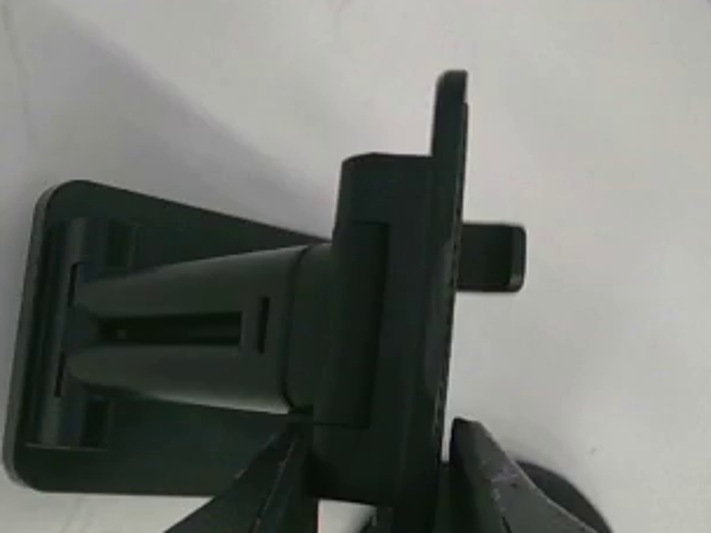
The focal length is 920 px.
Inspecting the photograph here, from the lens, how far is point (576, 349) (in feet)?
1.01

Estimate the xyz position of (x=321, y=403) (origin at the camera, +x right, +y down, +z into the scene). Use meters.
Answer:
(-0.005, 0.020, 0.130)

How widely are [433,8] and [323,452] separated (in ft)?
0.65

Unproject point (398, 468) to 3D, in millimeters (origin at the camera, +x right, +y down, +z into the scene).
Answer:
(6, 28, 124)

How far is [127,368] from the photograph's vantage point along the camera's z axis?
0.18 meters

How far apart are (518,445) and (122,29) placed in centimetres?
16.9

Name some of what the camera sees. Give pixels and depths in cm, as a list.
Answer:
- small black phone stand (384, 298): 13.1 cm

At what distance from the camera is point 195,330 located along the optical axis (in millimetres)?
168

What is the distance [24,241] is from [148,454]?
59mm

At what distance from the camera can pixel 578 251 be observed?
1.028 ft

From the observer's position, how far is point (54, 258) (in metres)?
0.22

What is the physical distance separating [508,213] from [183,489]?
14.1cm

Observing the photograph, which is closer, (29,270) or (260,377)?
(260,377)

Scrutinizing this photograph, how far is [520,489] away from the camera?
108mm

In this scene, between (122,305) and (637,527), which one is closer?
(122,305)

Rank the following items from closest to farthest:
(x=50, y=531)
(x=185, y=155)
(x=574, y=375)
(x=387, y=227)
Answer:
1. (x=387, y=227)
2. (x=50, y=531)
3. (x=185, y=155)
4. (x=574, y=375)

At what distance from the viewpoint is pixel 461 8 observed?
301 millimetres

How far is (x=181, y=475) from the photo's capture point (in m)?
0.23
